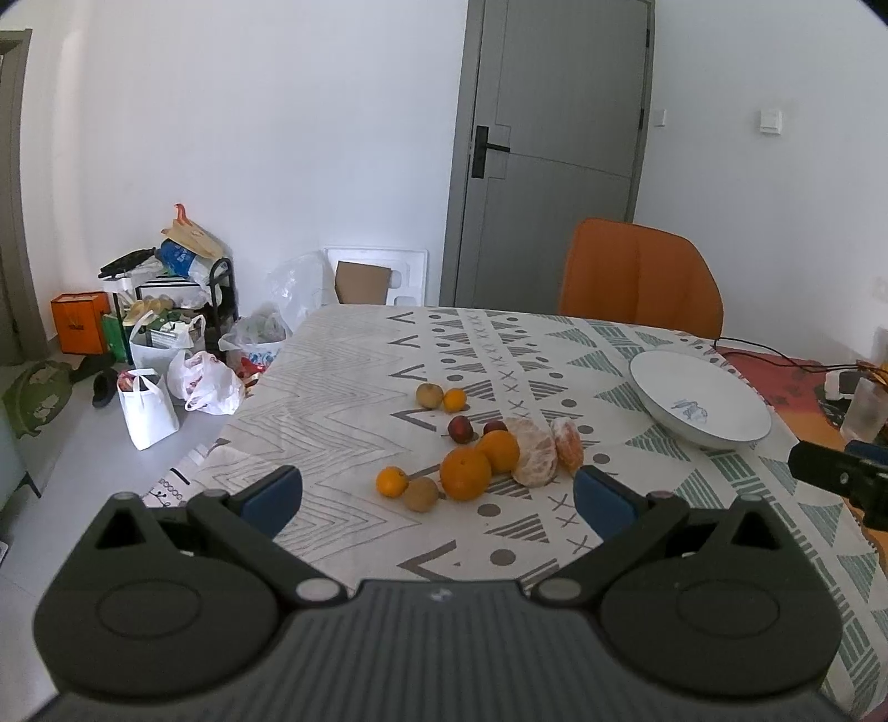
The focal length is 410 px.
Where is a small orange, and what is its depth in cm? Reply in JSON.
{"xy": [467, 472], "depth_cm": 31.3}
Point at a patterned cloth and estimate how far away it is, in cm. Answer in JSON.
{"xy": [334, 410], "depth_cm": 41.0}
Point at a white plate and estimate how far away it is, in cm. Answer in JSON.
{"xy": [689, 394], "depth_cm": 49.2}
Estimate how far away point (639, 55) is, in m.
1.353
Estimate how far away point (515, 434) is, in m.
0.387
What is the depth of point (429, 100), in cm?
148.7
